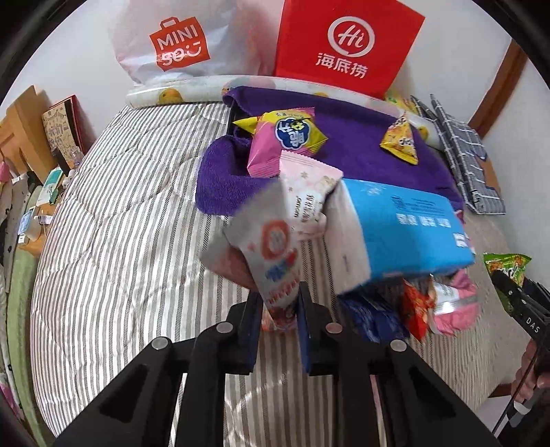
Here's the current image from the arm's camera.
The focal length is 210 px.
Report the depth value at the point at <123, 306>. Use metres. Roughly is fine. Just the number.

0.13

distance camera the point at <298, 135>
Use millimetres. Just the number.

190

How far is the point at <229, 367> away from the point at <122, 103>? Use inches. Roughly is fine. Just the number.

24

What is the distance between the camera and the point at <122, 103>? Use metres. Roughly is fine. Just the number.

0.35

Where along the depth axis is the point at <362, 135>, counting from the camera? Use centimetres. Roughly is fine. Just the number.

30

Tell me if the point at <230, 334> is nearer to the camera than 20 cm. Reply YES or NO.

YES

